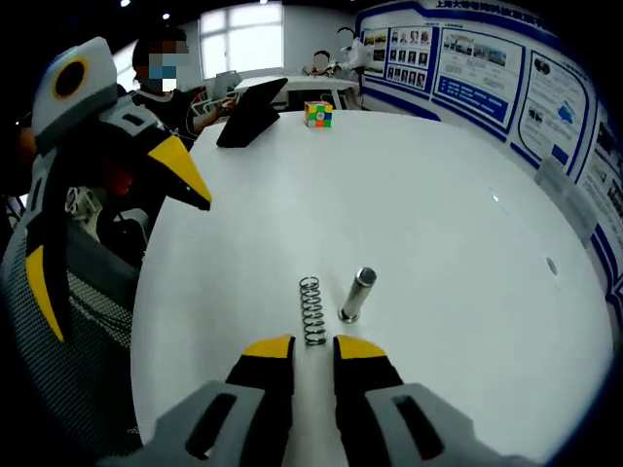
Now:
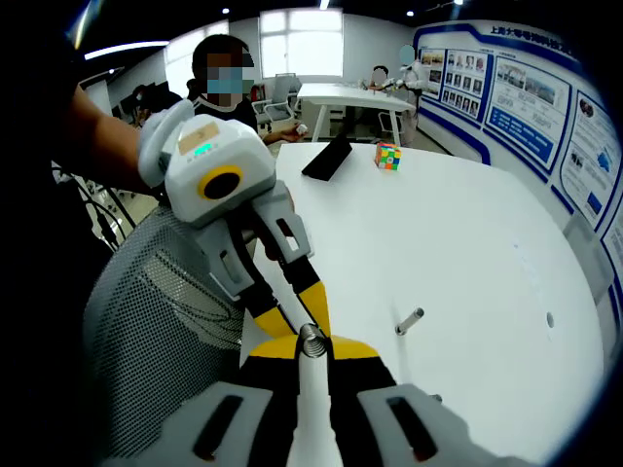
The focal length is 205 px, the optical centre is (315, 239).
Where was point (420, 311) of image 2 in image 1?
[368, 274]
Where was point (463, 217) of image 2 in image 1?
[418, 162]
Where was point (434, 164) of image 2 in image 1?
[375, 122]
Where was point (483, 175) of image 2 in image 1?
[434, 130]
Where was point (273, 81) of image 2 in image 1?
[213, 81]
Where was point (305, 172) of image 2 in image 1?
[220, 143]
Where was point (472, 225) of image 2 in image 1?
[431, 169]
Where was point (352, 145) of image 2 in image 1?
[281, 114]
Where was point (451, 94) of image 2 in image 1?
[396, 70]
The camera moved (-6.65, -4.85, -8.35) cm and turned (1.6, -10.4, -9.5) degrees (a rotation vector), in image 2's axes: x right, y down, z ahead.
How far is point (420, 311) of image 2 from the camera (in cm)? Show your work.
In image 1: (368, 274)
Lens distortion: too large to triangulate
Depth ~ 18.6 cm
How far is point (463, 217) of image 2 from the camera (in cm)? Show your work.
In image 1: (418, 162)
Lens distortion: too large to triangulate
Depth ~ 38.1 cm
